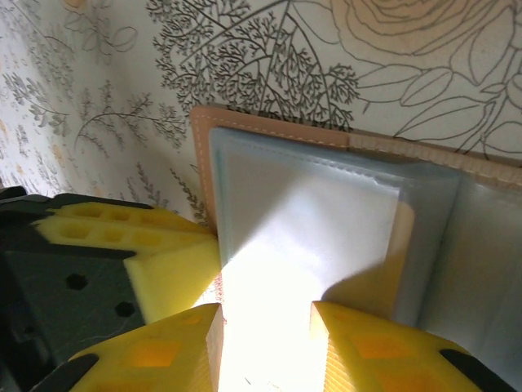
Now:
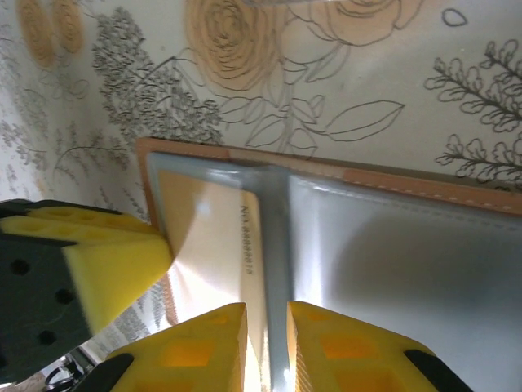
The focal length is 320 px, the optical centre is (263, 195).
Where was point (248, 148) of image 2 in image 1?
[399, 139]
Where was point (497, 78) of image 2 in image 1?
out of view
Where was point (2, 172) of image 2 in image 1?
[11, 132]
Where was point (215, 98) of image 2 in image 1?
[354, 63]
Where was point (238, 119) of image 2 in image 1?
[391, 98]
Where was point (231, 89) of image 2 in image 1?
[389, 52]
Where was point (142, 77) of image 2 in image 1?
[226, 27]
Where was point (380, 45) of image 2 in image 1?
out of view
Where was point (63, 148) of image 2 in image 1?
[91, 112]
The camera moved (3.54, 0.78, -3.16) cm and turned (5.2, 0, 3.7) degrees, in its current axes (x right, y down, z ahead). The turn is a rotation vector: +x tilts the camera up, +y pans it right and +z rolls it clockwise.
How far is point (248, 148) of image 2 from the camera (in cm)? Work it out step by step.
In image 1: (399, 139)
Lens distortion: small
Without the rotation = (399, 139) rotated by (-5.2, 0, -3.7) degrees = (394, 160)
Disparity in x = 394 − 248 = 146 px
Pixels from centre = 394 − 263 = 131 px
Depth = (focal length × move right − pixels from centre × move ahead) / disparity = (320 × 3.54 − 131 × (-3.16)) / 146 = (1132.8 − (-413.96)) / 146 = 1546.76 / 146 = 10.6 cm
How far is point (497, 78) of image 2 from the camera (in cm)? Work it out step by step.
In image 1: out of view, so can't triangulate
Estimated depth ≈ 6.0 cm
